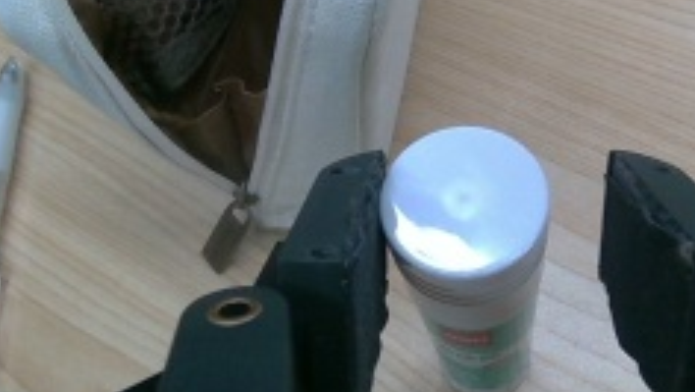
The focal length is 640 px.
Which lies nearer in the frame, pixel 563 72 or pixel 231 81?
pixel 231 81

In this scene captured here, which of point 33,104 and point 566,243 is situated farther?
point 33,104

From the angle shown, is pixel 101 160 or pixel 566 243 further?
pixel 101 160

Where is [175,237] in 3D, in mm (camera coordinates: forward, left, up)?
(219, 55, -13)

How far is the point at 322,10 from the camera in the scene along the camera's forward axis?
12.6 centimetres

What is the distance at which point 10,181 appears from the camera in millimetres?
245

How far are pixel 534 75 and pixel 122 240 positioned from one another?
149 millimetres

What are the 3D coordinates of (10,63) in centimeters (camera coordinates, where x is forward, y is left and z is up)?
(26.2, 12.6, 5.1)

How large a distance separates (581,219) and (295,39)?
10.6cm

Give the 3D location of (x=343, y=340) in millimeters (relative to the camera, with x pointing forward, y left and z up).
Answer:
(75, 0, -16)

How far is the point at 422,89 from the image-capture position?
8.81 inches

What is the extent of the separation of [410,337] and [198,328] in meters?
0.12

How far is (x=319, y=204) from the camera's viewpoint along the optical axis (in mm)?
86

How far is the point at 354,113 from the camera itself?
152 millimetres

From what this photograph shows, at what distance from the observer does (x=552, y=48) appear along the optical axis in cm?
21.9

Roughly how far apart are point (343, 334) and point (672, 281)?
0.04 m

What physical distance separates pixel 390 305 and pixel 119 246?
0.09m

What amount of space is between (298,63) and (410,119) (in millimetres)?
88

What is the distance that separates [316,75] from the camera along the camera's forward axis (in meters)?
0.14

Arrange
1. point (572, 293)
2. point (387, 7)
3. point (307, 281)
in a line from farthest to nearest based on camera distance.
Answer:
point (572, 293)
point (387, 7)
point (307, 281)

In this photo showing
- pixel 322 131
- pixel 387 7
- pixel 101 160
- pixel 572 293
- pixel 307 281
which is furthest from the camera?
pixel 101 160

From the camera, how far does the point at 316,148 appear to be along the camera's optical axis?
163 mm

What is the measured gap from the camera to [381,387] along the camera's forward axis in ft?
0.59
